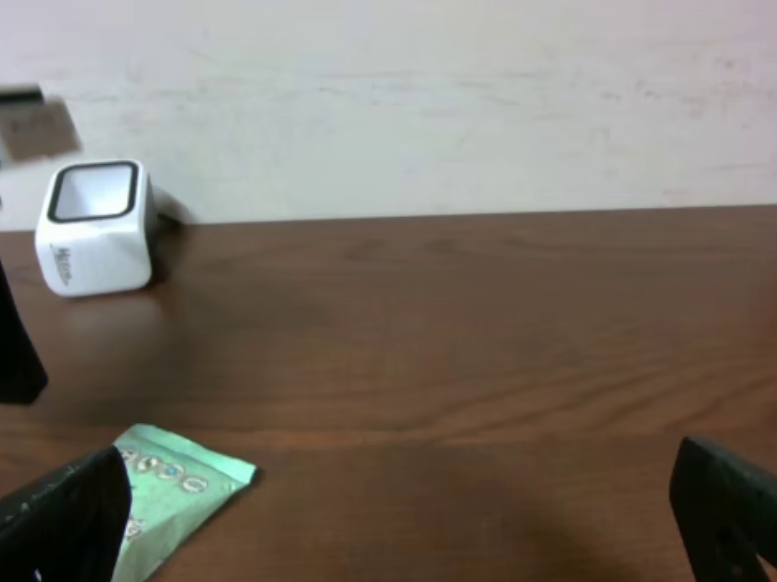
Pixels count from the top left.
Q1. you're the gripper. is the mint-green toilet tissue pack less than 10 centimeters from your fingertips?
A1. no

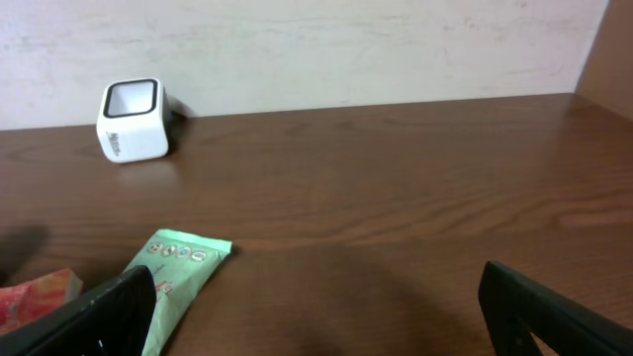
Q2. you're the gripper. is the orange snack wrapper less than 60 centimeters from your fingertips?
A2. yes

